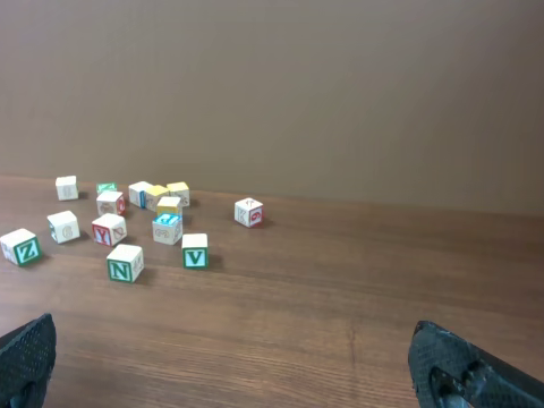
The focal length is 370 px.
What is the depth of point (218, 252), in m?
0.474
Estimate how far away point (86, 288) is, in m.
0.402
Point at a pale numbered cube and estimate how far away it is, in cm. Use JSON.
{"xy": [61, 221], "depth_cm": 48.1}
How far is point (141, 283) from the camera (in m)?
0.412
